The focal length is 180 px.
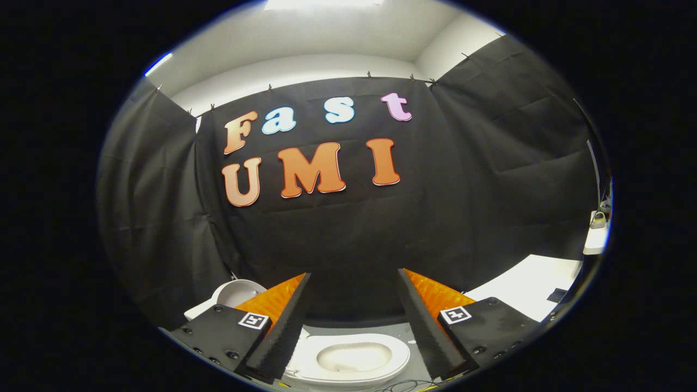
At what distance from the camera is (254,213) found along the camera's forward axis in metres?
1.010

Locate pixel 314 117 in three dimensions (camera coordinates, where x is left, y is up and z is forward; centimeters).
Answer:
(27.1, 68.5, 108.4)

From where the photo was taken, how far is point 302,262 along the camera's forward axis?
3.265ft

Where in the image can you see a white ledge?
(599, 233)

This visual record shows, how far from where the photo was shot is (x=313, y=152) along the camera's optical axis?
1.041 metres

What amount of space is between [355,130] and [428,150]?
502mm

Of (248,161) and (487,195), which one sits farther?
(248,161)

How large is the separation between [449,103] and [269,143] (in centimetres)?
139.5

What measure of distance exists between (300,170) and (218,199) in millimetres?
691

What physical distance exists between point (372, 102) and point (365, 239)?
3.634ft

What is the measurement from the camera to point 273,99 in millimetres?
1117

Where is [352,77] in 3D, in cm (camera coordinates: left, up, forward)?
(0.9, 126.9, 118.0)

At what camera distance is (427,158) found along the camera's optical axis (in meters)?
1.056

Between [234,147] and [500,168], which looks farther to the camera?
[234,147]

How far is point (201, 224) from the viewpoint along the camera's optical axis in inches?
34.73

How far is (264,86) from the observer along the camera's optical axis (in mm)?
1177

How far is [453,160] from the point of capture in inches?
39.99

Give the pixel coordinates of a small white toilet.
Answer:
(348, 359)

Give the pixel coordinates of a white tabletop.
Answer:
(531,282)
